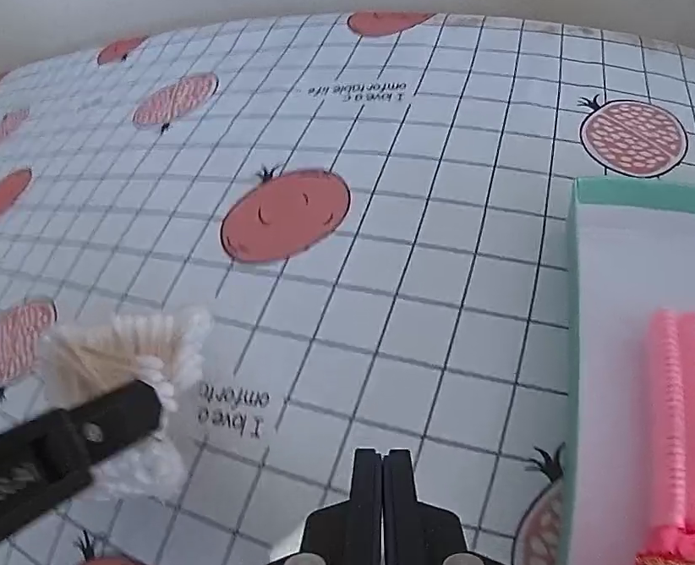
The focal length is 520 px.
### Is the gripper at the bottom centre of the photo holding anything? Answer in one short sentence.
No, its black jaws are closed with nothing visible between them.

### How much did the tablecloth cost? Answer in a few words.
Can't tell from the photo.

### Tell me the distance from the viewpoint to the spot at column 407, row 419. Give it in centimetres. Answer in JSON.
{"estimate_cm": 19.6}

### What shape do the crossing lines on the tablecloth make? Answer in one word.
Squares

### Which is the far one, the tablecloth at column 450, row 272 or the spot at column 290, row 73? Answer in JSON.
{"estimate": "spot at column 290, row 73"}

